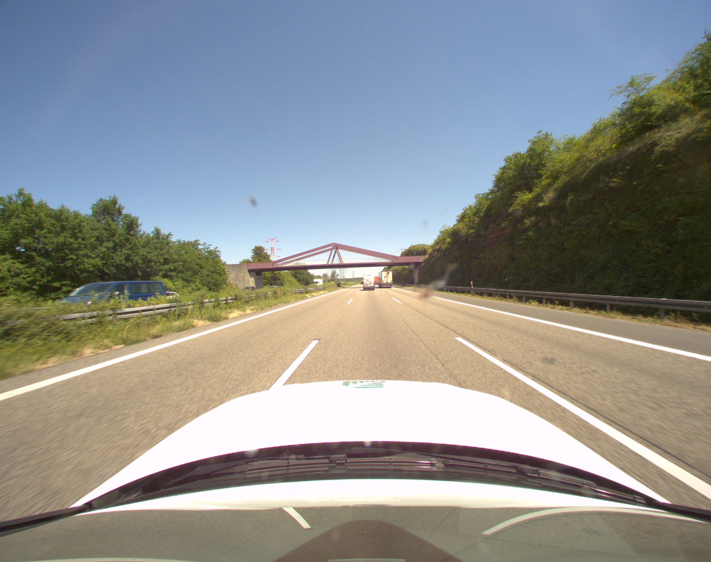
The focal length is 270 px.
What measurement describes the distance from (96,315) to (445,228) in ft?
157

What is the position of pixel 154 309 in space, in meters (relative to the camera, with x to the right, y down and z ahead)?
(-7.46, 1.08, 9.63)

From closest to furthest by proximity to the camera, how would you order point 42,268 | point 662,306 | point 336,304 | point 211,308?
point 662,306 < point 211,308 < point 336,304 < point 42,268

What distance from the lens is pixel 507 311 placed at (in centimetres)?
1262

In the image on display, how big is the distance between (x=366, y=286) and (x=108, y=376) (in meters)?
41.5

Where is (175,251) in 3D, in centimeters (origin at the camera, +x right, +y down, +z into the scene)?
(-3089, -458, 4450)

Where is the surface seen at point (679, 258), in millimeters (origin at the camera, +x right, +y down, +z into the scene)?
(13002, -861, 10829)

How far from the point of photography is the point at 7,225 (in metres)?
26.2

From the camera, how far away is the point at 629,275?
1272 cm

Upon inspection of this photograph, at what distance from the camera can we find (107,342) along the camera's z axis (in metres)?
6.76

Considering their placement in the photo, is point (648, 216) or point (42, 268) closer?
point (648, 216)

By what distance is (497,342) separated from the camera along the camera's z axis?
640 centimetres

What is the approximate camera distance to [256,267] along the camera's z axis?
222 feet

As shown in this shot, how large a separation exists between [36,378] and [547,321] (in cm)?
1323

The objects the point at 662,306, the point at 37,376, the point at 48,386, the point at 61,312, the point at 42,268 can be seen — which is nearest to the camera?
the point at 48,386

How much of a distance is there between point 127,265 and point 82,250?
14.9 feet

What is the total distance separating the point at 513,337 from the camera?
692cm

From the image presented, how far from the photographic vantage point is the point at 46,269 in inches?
1013

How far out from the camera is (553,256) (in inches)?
729

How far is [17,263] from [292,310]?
3005 cm

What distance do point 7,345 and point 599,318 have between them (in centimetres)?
1653

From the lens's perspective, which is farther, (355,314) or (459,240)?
(459,240)

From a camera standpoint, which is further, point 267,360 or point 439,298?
point 439,298
